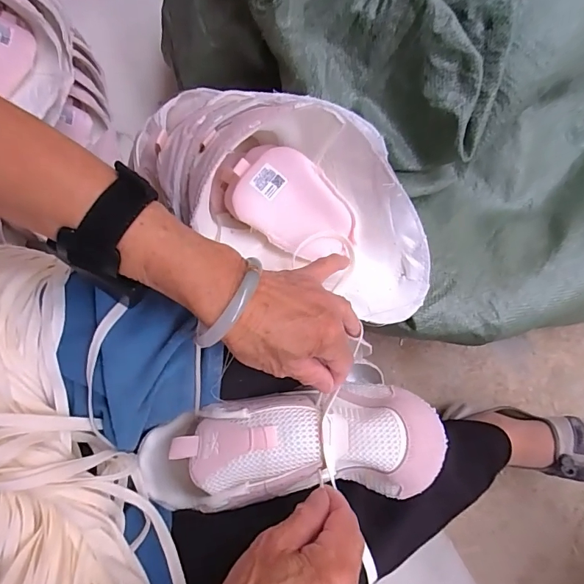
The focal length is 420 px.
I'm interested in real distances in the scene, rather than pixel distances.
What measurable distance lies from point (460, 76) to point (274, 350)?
450mm

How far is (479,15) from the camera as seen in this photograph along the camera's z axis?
511mm

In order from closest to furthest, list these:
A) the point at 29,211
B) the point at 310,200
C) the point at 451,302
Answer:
the point at 29,211, the point at 310,200, the point at 451,302

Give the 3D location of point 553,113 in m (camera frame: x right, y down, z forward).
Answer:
(0.385, -0.263, 0.627)

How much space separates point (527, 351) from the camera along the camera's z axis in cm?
72.1

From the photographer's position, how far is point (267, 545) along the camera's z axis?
26.0cm

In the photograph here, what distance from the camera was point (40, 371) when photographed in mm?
301

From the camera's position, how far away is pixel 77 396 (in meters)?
0.31

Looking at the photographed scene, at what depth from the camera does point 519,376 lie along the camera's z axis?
710 mm

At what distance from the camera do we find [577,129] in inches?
25.53

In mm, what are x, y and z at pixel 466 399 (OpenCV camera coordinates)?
(285, 175, 693)

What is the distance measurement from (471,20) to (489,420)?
0.52m

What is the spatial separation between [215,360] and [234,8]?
440 mm

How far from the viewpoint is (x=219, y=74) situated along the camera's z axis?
1.981ft

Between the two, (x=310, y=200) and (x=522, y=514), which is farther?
(x=522, y=514)

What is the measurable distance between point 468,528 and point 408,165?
0.56m

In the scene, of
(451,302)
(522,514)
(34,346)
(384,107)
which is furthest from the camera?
(522,514)

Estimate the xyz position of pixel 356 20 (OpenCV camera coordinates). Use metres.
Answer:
(0.080, -0.340, 0.529)

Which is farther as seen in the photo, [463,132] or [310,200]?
[463,132]

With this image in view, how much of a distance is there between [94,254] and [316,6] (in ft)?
1.42

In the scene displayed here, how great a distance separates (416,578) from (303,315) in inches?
22.28

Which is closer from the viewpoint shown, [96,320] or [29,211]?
[29,211]

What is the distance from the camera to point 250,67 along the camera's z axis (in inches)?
22.92
